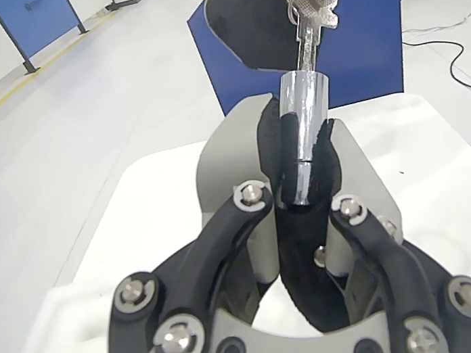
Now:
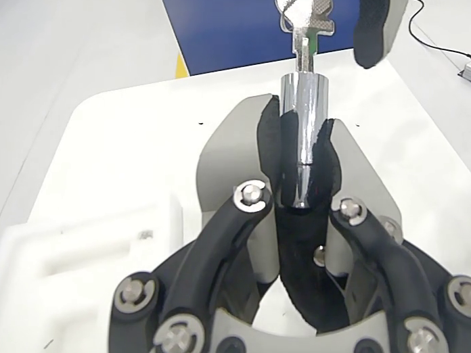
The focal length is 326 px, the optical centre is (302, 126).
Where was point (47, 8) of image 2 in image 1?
[111, 84]
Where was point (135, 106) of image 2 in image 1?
[179, 165]
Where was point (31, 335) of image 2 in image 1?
out of view
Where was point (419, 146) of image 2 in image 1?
out of view
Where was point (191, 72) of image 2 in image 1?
hidden
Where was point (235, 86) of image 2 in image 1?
hidden
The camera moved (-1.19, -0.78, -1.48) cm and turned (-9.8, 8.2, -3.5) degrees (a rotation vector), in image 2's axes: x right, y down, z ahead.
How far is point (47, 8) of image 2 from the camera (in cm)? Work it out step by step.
Same point in image 1: (111, 84)
Lens distortion: too large to triangulate
Depth ~ 244.2 cm
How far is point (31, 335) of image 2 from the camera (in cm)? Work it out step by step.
Same point in image 1: out of view, so can't triangulate
Depth ~ 29.1 cm
